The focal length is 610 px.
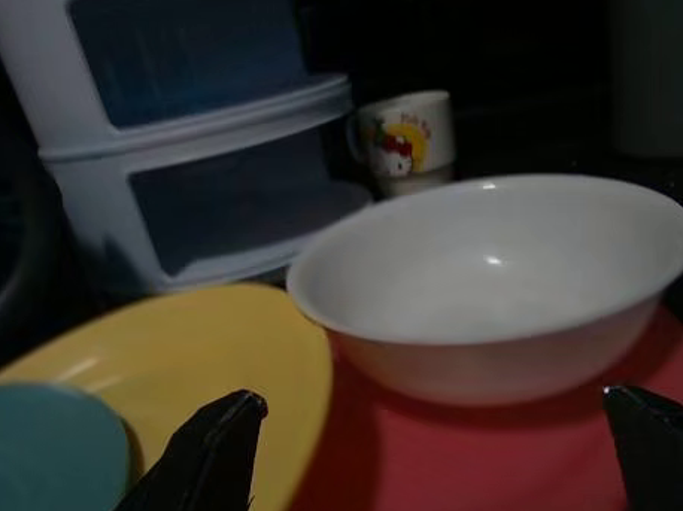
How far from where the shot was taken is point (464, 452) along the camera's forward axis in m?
0.21

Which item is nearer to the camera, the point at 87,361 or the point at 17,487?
the point at 17,487

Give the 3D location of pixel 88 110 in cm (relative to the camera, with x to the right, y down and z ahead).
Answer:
(-14.7, -8.4, 37.7)

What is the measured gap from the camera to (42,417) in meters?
0.24

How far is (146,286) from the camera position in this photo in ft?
1.37

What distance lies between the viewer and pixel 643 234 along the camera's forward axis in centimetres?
23.3

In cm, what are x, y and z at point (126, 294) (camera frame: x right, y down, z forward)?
(-14.5, 2.7, 42.6)

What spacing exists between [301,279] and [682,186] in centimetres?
33.1

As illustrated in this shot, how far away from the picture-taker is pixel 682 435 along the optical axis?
0.08m

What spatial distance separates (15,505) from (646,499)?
0.652ft

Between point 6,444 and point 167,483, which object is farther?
point 6,444

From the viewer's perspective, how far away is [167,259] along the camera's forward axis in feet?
1.41

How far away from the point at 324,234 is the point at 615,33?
1.164 feet

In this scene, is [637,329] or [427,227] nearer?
[637,329]

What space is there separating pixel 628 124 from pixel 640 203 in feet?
1.01

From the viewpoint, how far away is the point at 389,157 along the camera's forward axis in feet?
1.73

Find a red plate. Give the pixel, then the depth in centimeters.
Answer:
(479, 475), 19.4 centimeters

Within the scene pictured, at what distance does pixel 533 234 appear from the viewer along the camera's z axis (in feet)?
0.94

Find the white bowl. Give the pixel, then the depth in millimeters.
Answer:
(494, 283), 294 millimeters
